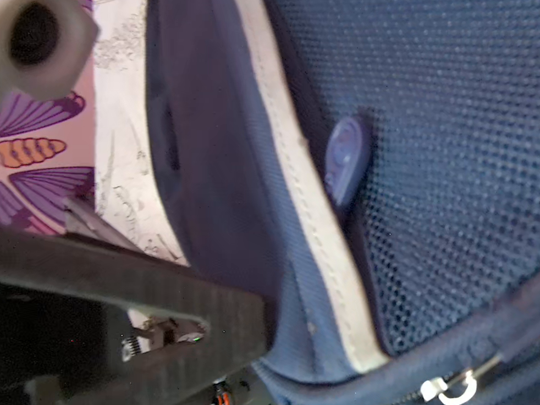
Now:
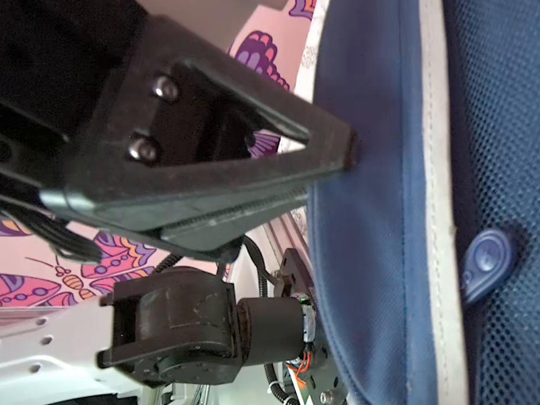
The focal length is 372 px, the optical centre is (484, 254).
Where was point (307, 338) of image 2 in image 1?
[217, 379]
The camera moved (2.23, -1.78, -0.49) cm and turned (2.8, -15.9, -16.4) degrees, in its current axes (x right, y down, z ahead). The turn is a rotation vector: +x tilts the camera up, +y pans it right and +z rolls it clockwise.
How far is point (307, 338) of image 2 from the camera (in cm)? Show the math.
Match in image 1: (217, 379)
Lens distortion: small, but non-square pixels can throw off triangulation
Depth by eye ≈ 37.6 cm
